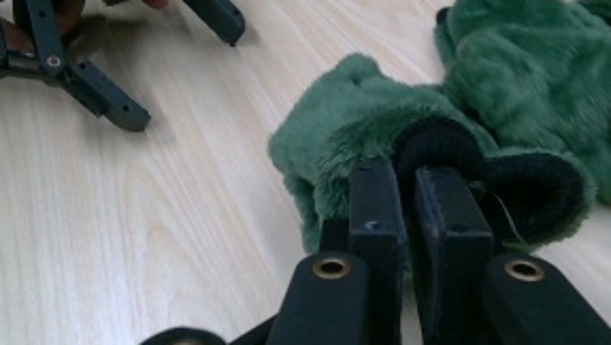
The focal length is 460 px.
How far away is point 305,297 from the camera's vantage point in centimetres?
6.3

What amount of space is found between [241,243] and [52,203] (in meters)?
0.100

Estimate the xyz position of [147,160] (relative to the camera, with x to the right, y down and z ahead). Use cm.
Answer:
(-7.9, -0.6, 24.4)

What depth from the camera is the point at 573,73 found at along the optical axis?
0.587ft

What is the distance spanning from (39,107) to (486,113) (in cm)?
24.8

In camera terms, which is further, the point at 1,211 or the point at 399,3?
the point at 399,3

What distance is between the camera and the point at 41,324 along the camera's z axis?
19.8 centimetres

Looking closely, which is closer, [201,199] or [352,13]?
[201,199]

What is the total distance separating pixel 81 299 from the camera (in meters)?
0.202

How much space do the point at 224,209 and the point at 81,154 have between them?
0.298 ft

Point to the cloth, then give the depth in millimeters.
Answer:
[586, 86], 172 millimeters

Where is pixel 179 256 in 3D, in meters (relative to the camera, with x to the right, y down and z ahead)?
(-0.053, 0.036, 0.206)

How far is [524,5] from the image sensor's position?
0.737 ft

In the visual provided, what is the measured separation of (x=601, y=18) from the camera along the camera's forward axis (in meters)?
0.242

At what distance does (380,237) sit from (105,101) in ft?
0.648

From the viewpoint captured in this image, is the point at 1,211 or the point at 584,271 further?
the point at 1,211

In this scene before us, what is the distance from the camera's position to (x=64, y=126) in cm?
26.9

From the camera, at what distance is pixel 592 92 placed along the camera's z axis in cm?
17.0
